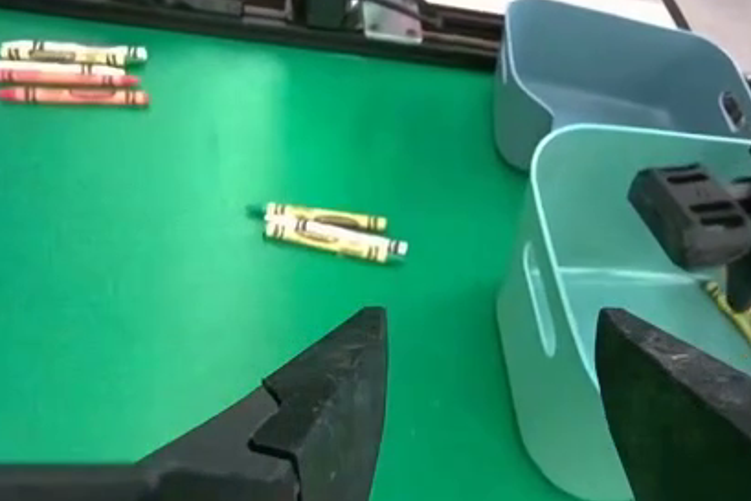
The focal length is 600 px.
TCP centering move for the orange-red crayon near column 32, row 96	left 11.6 inches, up 0.2 inches
lens-to-orange-red crayon near column 32, row 96 distance	15.8 inches
